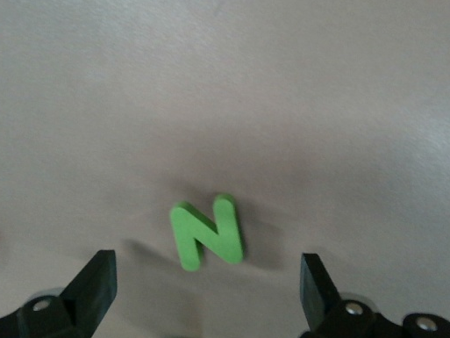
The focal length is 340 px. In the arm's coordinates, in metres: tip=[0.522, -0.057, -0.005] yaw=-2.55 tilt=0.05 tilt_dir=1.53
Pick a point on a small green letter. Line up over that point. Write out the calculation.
Small green letter: pixel (195, 230)
Spot straight below the gripper: (208, 269)
Error right in the picture: about -0.004 m
Error up in the picture: about 0.022 m
Picture right, in the arm's axes = (cos(yaw), sin(yaw)) = (cos(-2.55), sin(-2.55)) = (-0.830, -0.558)
Picture up, in the arm's axes = (-sin(yaw), cos(yaw)) = (0.558, -0.830)
Move = error right * picture right + error up * picture up = -0.004 * (-0.830, -0.558) + 0.022 * (0.558, -0.830) = (0.016, -0.016) m
Goal = tip + move = (0.522, -0.057) + (0.016, -0.016) = (0.538, -0.073) m
Distance to move = sqrt(0.016^2 + (-0.016)^2) = 0.023 m
Lined up to begin with (within 0.02 m)? 0.023 >= 0.02, so no
